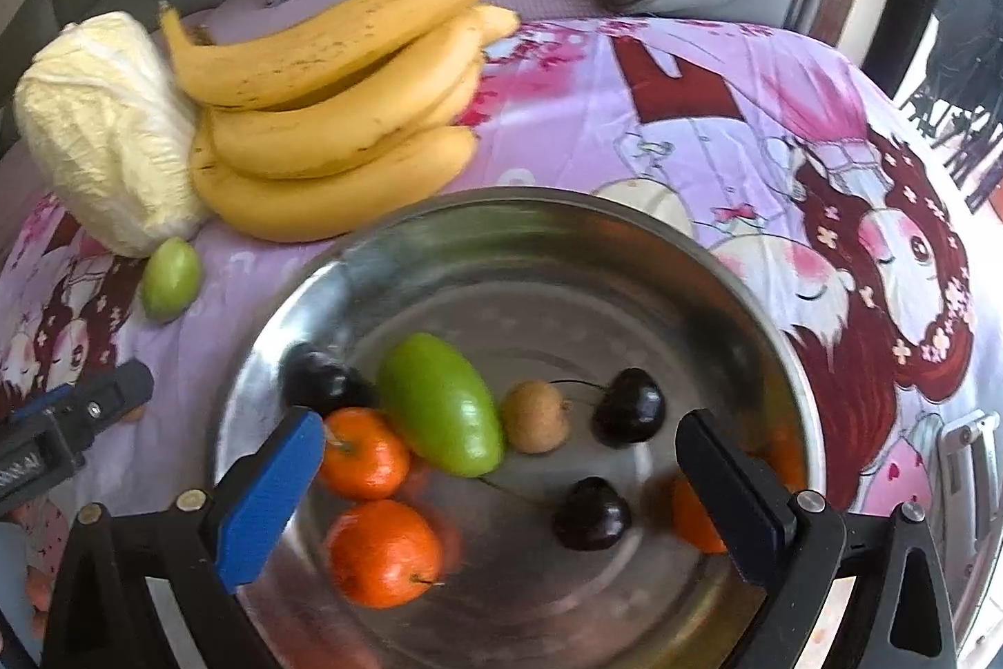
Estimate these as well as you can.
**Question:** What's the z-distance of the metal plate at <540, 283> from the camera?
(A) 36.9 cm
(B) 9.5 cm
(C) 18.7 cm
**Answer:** (C) 18.7 cm

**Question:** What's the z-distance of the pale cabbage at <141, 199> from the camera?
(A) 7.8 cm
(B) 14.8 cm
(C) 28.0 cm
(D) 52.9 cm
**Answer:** (B) 14.8 cm

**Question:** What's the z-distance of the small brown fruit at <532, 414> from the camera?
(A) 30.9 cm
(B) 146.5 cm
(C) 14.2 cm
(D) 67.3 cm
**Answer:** (C) 14.2 cm

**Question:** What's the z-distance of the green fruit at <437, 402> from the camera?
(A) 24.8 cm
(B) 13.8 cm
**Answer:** (B) 13.8 cm

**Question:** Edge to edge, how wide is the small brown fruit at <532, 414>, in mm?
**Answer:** 23 mm

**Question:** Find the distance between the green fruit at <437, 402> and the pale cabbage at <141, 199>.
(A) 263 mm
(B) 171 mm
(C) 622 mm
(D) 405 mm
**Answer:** (B) 171 mm

